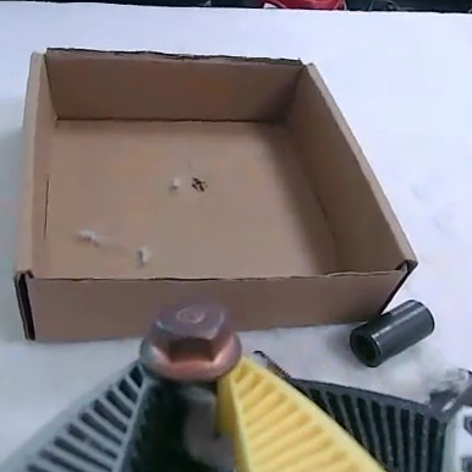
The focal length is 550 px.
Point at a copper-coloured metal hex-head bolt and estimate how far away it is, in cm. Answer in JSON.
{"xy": [191, 344], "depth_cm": 10.8}
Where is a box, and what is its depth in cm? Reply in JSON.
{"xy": [220, 168], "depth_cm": 28.7}
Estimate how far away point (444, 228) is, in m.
0.275
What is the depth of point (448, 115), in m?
0.339
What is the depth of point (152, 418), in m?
0.103
